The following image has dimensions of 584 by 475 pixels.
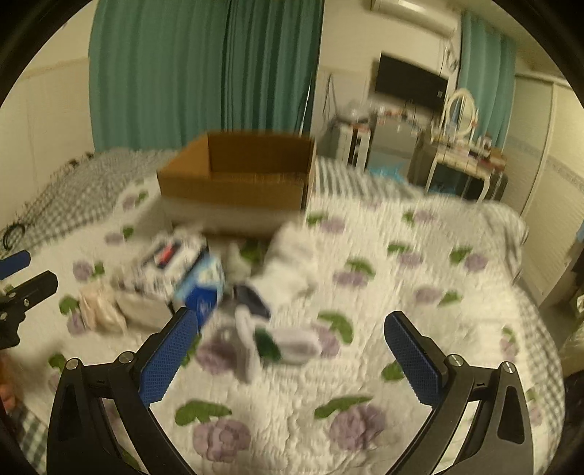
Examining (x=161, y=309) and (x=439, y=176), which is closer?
(x=161, y=309)

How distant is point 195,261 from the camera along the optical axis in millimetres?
237

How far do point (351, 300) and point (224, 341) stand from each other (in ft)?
0.504

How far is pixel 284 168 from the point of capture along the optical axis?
1.381ft

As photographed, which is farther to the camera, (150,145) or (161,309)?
(150,145)

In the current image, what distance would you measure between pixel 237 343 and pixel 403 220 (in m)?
0.347

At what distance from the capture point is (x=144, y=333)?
0.660 ft

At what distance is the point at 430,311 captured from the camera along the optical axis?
0.220 meters

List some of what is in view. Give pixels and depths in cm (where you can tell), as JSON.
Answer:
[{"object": "floral tissue pack", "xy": [164, 263], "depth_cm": 20.9}, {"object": "small blue tissue packet", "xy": [204, 289], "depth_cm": 20.6}, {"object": "open cardboard box", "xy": [241, 175]}, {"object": "white sock", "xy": [292, 263], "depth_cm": 25.6}]

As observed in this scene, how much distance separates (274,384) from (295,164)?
0.367 metres

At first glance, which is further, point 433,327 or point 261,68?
point 261,68

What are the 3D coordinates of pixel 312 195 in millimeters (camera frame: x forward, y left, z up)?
(433, -42, 98)

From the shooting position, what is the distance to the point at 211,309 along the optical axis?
21.9 cm

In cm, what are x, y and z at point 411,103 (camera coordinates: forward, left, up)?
(154.7, -110.8, 129.6)

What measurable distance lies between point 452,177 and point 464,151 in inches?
14.19

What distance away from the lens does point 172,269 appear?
0.208 metres

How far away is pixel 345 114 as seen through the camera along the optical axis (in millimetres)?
1578

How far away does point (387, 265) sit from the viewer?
0.310 meters
